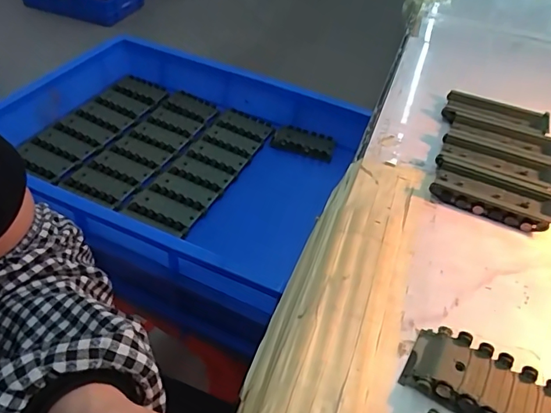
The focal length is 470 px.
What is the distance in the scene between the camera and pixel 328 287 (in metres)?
0.31

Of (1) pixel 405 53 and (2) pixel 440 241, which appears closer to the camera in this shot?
(2) pixel 440 241

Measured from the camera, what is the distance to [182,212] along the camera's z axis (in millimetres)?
582

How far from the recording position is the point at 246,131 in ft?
2.36

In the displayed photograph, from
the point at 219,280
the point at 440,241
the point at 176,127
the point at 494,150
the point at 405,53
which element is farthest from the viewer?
the point at 176,127

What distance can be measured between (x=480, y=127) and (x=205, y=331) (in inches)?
14.64

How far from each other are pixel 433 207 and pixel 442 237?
3.3 cm

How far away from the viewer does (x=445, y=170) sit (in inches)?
16.27

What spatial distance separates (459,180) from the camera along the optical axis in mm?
402

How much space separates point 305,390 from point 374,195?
0.19 metres

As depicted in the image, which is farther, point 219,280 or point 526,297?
point 219,280

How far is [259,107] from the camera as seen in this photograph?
748 millimetres

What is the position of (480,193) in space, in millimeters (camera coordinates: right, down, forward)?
(168, -11, 389)

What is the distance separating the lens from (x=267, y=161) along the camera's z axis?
0.70 meters

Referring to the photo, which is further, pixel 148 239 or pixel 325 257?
pixel 148 239

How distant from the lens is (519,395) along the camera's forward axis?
26.4 centimetres

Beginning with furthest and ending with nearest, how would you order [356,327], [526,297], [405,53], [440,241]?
[405,53] > [440,241] > [526,297] > [356,327]

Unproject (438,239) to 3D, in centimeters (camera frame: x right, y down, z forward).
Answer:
(12.7, 2.6, 36.7)

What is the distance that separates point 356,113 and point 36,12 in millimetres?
2348

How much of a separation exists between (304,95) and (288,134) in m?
0.06

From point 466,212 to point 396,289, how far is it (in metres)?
0.12

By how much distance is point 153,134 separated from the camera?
27.45 inches

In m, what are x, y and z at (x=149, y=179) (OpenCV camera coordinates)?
(-0.170, -0.036, 0.620)
